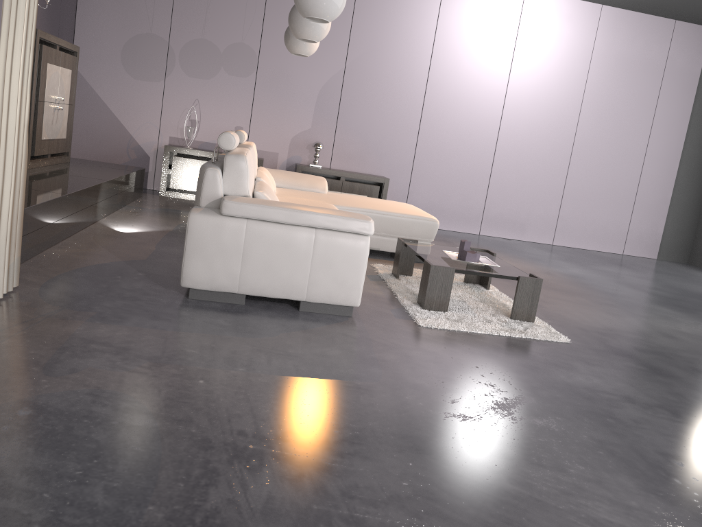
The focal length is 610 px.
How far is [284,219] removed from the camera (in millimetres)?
3047

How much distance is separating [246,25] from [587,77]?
13.7 feet

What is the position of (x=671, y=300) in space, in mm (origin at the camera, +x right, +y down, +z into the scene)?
(2755, 573, 5220)

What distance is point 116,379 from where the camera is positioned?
2054 millimetres

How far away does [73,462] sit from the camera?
61.1 inches

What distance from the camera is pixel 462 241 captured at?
12.8 feet

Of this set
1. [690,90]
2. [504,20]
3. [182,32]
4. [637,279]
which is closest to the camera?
[637,279]

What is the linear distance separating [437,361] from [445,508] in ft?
3.80

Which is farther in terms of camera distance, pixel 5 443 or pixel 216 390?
pixel 216 390

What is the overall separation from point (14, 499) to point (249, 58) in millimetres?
6147

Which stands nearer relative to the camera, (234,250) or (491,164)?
(234,250)

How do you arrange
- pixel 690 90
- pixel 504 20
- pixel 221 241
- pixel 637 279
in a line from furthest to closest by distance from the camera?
pixel 690 90 > pixel 504 20 > pixel 637 279 > pixel 221 241

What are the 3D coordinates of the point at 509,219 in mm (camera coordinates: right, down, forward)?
(2011, -171, 7693)

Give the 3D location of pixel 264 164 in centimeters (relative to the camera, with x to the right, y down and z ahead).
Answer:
(-101, -81, 716)

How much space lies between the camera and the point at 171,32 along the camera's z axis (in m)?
6.77

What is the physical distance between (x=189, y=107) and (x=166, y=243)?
10.1 feet

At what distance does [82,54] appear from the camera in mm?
6686

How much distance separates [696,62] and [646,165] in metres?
1.42

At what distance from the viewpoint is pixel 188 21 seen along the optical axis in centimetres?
678

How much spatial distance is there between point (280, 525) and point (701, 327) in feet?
12.9

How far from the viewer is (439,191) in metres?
7.50

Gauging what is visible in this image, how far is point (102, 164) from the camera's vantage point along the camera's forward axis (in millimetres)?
6062

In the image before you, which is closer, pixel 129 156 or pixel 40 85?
pixel 40 85
